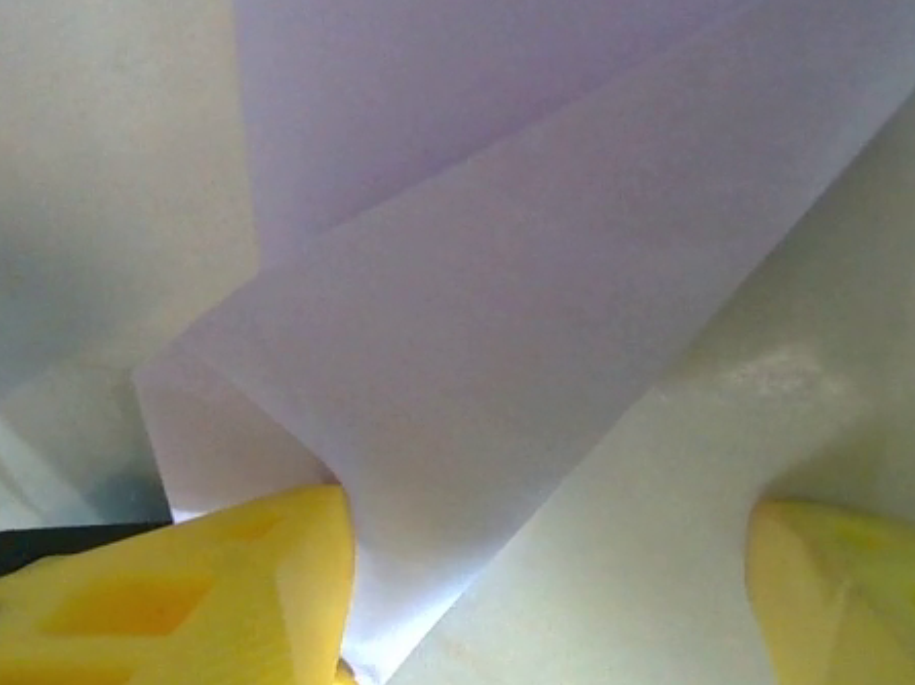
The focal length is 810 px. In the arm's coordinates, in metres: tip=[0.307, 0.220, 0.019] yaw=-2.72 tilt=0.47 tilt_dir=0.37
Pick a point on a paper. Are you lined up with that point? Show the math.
Paper: at (581, 7)
Where the gripper would land: (590, 485)
Error right in the image ~ -0.002 m
Error up in the image ~ 0.058 m
Image right, in the arm's axes = (cos(yaw), sin(yaw)) = (cos(-2.72), sin(-2.72)) = (-0.912, -0.409)
Image up, in the arm's axes = (-sin(yaw), cos(yaw)) = (0.409, -0.912)
Move = error right * image right + error up * image up = -0.002 * (-0.912, -0.409) + 0.058 * (0.409, -0.912) = (0.026, -0.052) m
New position = tip + move = (0.307, 0.220) + (0.026, -0.052) = (0.333, 0.168) m
Distance to move = sqrt(0.026**2 + (-0.052)**2) = 0.058 m
Lined up (within 0.02 m)? 0.058 >= 0.02, so no
